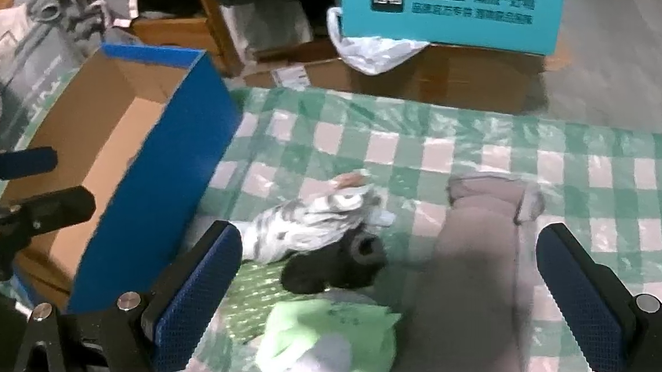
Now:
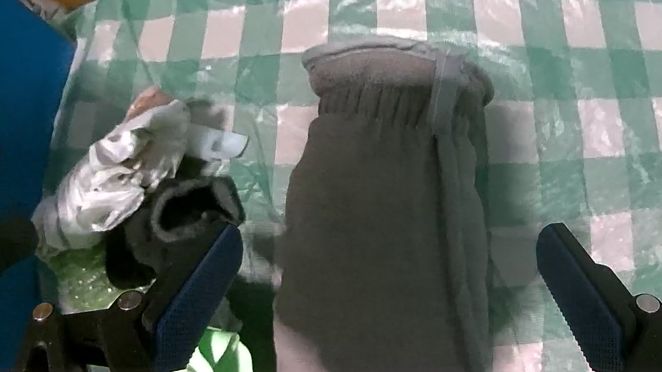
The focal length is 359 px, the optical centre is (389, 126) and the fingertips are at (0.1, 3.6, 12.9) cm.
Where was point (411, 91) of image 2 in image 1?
[509, 203]
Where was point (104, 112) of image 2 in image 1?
[281, 176]
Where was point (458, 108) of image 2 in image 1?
[531, 215]
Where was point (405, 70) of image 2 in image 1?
[509, 191]
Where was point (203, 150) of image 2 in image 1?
[370, 218]
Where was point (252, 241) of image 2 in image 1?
[390, 277]
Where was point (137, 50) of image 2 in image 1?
[312, 141]
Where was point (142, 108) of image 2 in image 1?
[354, 183]
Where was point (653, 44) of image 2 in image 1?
[644, 185]
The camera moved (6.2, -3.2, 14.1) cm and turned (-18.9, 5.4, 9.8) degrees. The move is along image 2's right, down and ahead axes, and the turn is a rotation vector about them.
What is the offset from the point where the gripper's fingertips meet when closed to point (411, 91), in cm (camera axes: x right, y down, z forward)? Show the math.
Same point in image 1: (509, 203)
Lens distortion: too large to triangulate
Depth by eye ≈ 13.7 cm
Right of the camera = (x - centre x) * depth / focal length = (411 - 389) * 13.7 / 359 = 0.8 cm
Down from the camera = (y - centre y) * depth / focal length = (91 - 126) * 13.7 / 359 = -1.3 cm
Offset = (right, down, depth) - fingertips = (0.8, -1.3, 13.7) - (0.1, 3.6, 12.9) = (0.7, -4.9, 0.8) cm
Is that point where the fingertips would close? no
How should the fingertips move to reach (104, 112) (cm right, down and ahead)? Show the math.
Same point in image 1: (281, 176)
Lens distortion: too large to triangulate
Depth by eye ≈ 19.4 cm
Right of the camera ≈ -20.1 cm
Down from the camera ≈ -1.0 cm
Offset = (right, down, depth) - fingertips = (-20.1, -1.0, 19.4) - (0.1, 3.6, 12.9) = (-20.2, -4.6, 6.5) cm
Is that point where the fingertips would close? no
